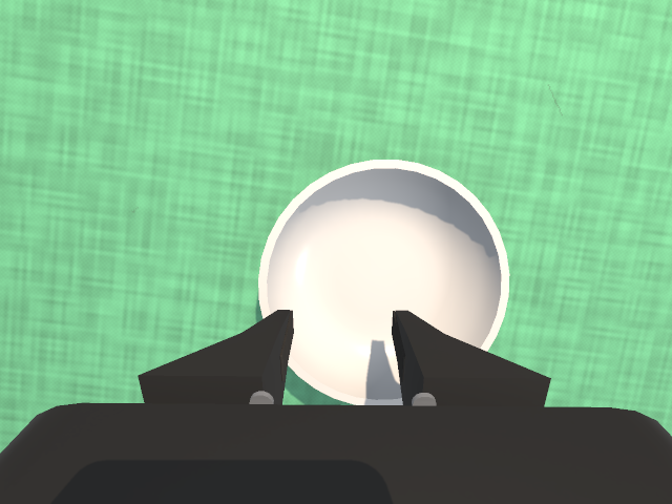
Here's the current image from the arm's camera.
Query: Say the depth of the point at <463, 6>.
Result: Around 15.1cm.
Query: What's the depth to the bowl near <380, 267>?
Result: The depth is 15.7cm.
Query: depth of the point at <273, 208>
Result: 15.7cm from the camera.
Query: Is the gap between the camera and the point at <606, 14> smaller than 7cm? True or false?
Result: false
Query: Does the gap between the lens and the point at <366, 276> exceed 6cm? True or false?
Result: true
